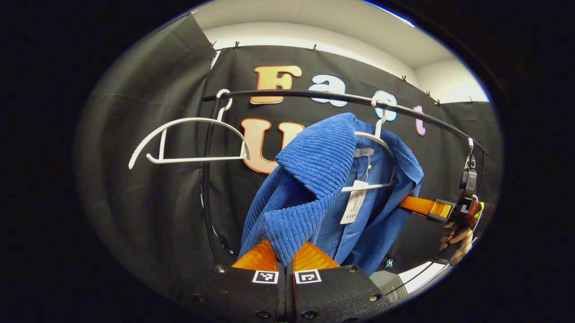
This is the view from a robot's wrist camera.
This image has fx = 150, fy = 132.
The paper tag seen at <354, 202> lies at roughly 23.8 cm from the camera.
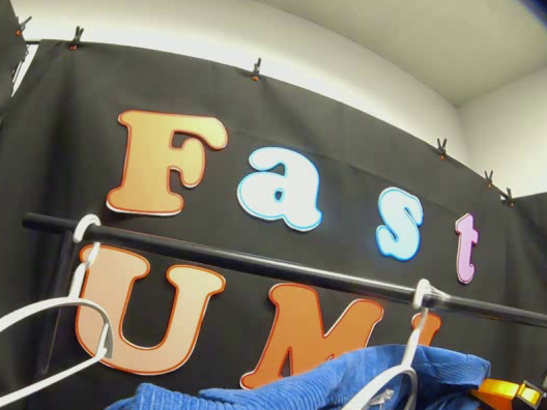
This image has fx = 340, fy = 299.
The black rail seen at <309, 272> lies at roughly 29.8 cm from the camera.
